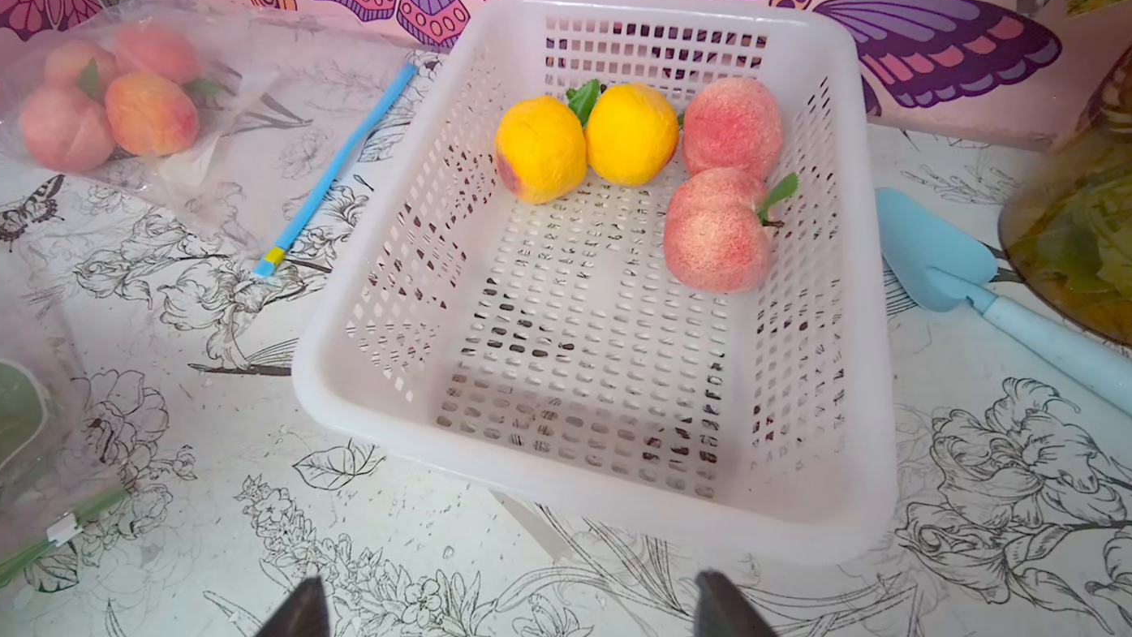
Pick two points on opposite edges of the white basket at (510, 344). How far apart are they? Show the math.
Physical span: about 26.9 cm
Edge pixels: (365, 213), (883, 301)
Span in pixels = sqrt((883 - 365)^2 + (301 - 213)^2) = 525 px
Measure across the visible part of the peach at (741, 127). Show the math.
Physical span: about 6.7 cm
Edge pixels: (683, 121), (783, 132)
Span in pixels = sqrt((783 - 683)^2 + (132 - 121)^2) = 101 px
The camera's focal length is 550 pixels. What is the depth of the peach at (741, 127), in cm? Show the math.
Distance from the camera = focal length * physical span / span in pixels = 550 * 6.7 / 101 = 36.5 cm
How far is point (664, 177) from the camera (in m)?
0.45
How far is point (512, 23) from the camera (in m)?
0.43
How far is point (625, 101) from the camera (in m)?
0.39
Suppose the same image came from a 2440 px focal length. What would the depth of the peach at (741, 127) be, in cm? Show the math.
Distance from the camera = focal length * physical span / span in pixels = 2440 * 6.7 / 101 = 161.9 cm
